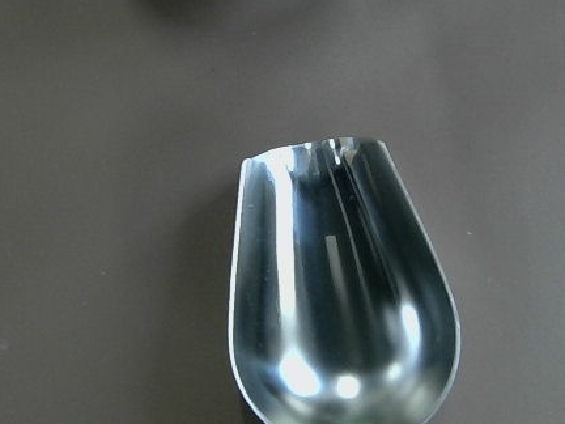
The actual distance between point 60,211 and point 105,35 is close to 9.9 cm.
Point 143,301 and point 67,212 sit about 6.2 cm from each other.
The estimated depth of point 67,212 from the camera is 32.1 cm.
